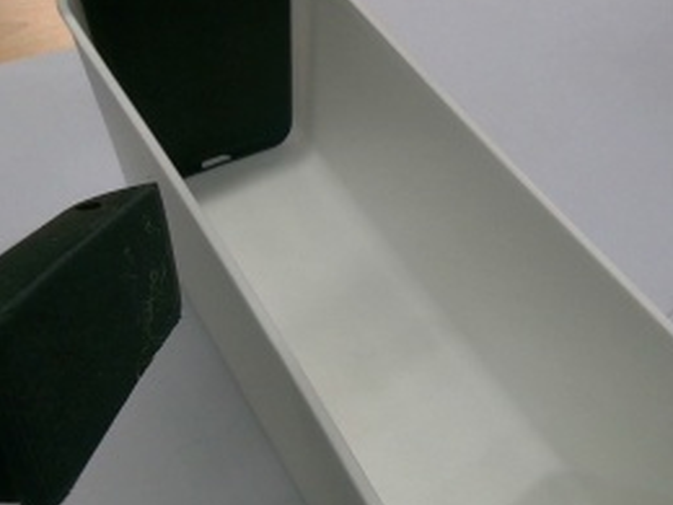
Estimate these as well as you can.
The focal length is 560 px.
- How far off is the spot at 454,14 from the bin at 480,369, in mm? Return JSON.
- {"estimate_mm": 273}
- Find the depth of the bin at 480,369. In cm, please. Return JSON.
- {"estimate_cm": 22.6}
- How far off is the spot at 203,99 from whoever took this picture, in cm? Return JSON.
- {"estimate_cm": 25.0}
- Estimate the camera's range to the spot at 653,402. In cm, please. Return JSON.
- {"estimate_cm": 15.4}
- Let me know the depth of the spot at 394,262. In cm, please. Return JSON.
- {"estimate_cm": 25.5}
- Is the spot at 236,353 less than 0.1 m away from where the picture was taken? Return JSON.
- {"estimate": false}
